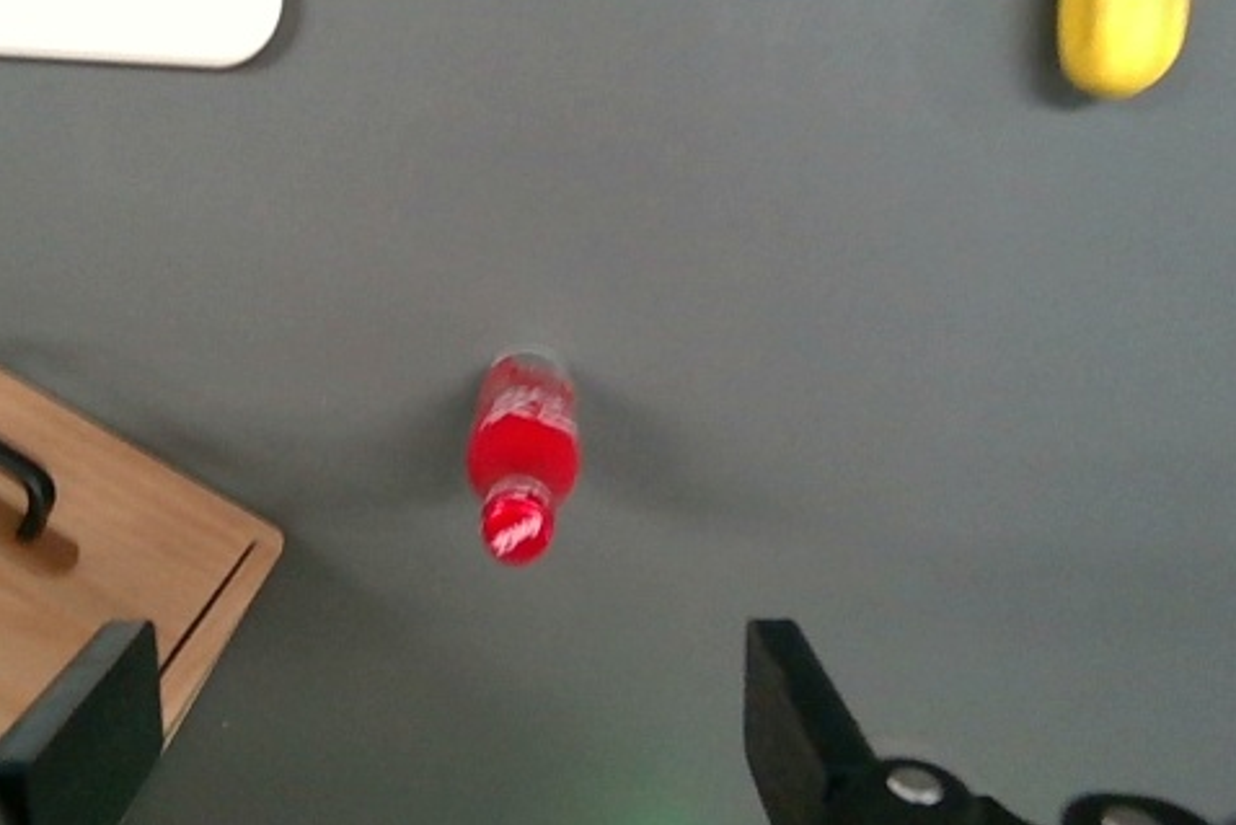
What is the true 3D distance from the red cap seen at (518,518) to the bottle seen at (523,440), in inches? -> 2.1 inches
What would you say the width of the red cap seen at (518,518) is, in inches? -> 1.1 inches
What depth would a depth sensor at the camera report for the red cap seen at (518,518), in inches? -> 14.9 inches
